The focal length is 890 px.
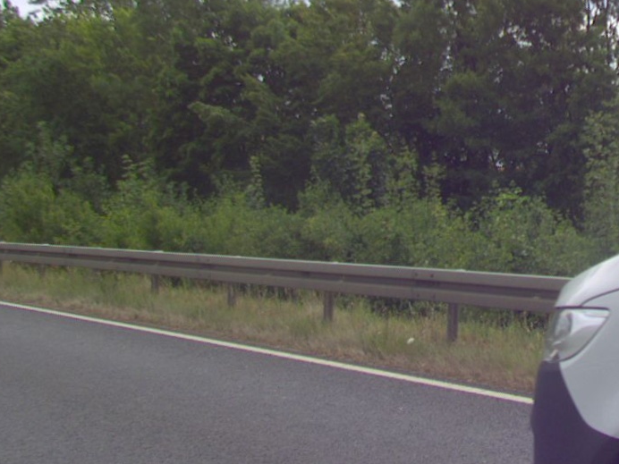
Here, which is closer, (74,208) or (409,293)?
(409,293)

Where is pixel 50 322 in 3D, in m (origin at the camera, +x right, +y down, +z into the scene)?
(-3.06, 1.06, 11.90)

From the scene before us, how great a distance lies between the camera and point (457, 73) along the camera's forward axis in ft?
78.0

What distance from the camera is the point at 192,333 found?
10.4m

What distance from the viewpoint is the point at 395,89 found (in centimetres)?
2285

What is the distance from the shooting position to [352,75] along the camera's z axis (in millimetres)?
23225

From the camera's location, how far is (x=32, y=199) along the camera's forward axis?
71.8ft

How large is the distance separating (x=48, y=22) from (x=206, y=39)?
46.8 feet

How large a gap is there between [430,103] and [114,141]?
12.8 m

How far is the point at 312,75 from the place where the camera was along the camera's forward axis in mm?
24932

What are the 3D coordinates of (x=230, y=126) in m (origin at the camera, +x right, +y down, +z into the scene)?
(-2.08, -2.83, 25.48)

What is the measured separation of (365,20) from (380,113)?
187 inches

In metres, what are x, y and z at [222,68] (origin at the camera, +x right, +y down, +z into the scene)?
(-2.52, -4.77, 27.64)

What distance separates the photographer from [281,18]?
2973 cm

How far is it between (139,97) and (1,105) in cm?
476

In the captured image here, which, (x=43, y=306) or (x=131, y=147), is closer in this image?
(x=43, y=306)

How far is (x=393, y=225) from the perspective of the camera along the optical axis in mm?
12160

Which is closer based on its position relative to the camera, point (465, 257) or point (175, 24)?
point (465, 257)

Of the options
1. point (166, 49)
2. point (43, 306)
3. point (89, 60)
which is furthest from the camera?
point (89, 60)

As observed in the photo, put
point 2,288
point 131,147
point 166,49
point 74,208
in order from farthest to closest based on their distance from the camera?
point 131,147, point 166,49, point 74,208, point 2,288

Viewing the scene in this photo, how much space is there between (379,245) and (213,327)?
3.42m

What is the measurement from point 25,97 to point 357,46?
12994 mm

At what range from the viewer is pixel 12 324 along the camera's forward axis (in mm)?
11921
